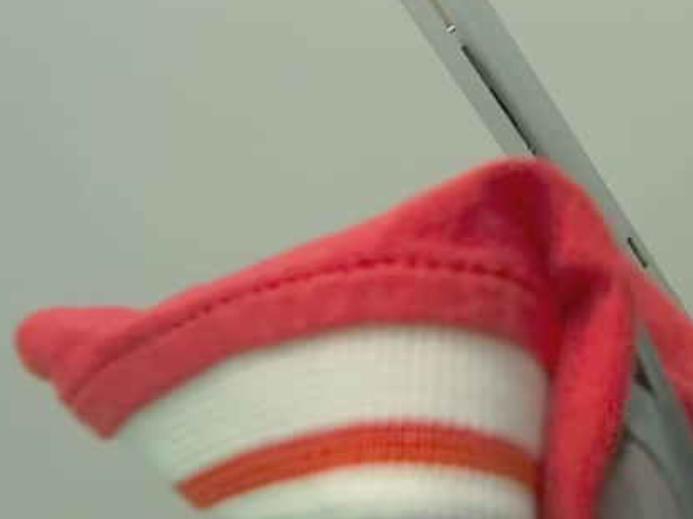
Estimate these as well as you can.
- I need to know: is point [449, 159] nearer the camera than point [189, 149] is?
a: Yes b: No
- b
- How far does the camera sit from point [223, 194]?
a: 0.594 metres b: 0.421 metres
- a
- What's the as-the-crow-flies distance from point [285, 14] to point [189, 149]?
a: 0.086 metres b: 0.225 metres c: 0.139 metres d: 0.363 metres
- c
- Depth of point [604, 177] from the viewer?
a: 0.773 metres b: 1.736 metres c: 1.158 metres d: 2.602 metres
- a
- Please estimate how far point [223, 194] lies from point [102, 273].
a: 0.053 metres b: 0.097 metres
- b
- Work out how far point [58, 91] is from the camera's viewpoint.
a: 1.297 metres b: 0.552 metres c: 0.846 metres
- b
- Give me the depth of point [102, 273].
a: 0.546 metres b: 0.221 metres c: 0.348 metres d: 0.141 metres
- a
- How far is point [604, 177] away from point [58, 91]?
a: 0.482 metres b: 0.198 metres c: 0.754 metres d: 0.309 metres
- a
